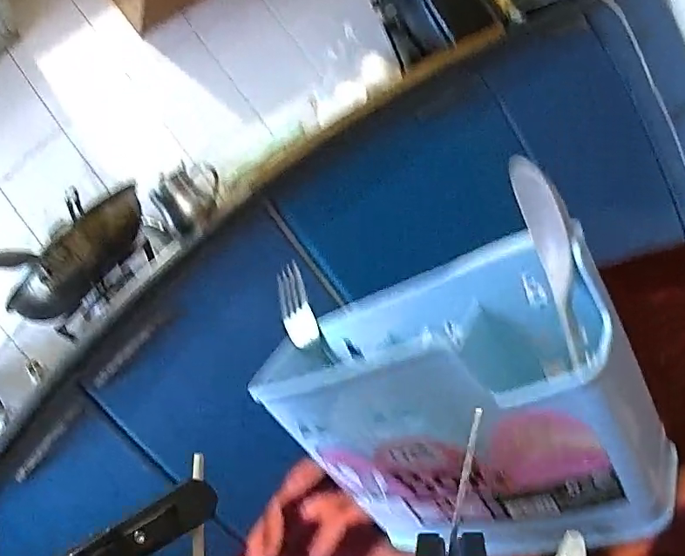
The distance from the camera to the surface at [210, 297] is 772 millimeters.
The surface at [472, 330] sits 244 millimeters from the camera.
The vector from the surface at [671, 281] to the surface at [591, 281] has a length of 229 millimeters.
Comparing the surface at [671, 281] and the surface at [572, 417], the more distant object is the surface at [671, 281].
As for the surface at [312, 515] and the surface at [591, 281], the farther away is the surface at [312, 515].
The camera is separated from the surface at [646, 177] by 1113 millimeters.
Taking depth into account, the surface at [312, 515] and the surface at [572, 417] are 284 millimeters apart.
